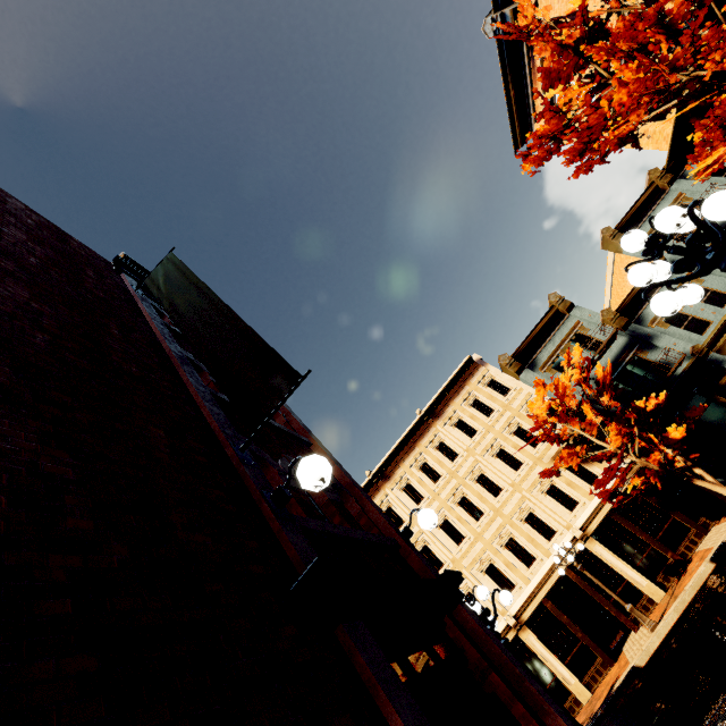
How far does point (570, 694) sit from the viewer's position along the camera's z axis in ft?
48.5

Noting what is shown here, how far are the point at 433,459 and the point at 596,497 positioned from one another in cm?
820

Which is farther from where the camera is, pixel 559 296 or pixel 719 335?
pixel 559 296

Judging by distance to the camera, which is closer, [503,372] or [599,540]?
[599,540]

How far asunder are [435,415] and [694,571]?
13.1 m

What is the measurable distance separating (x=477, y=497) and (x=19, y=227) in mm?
20437

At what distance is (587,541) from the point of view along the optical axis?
1664cm

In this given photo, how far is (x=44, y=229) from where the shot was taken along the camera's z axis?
611 centimetres

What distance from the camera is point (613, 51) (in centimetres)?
895

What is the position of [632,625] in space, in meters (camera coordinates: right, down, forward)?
(10.97, 10.69, 14.78)

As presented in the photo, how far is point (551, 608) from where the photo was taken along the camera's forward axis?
16172 millimetres

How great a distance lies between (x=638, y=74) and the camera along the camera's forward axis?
28.1ft

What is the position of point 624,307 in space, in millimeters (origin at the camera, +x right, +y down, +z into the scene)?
(14395, -3029, 19984)

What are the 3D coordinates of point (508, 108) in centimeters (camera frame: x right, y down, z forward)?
(708, -1237, 1762)

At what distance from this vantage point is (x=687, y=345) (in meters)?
17.9

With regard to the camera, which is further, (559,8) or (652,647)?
(559,8)

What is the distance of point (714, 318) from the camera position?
18.2 meters

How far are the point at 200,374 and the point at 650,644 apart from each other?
1602 centimetres

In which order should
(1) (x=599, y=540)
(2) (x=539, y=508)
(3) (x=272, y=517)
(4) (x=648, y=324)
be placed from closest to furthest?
1. (3) (x=272, y=517)
2. (1) (x=599, y=540)
3. (2) (x=539, y=508)
4. (4) (x=648, y=324)

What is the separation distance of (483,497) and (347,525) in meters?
17.0

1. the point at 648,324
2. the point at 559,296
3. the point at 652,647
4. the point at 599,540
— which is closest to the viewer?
the point at 652,647

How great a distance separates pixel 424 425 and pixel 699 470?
1276 centimetres

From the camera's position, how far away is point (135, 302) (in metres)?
6.36
